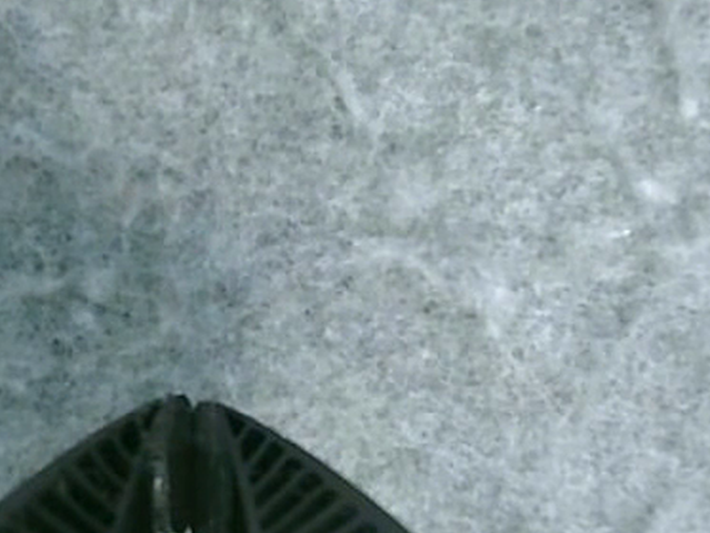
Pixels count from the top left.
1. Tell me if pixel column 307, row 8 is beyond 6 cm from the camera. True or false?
true
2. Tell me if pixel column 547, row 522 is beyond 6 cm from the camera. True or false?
true
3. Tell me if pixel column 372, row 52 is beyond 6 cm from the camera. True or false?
true
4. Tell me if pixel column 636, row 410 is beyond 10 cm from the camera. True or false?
true
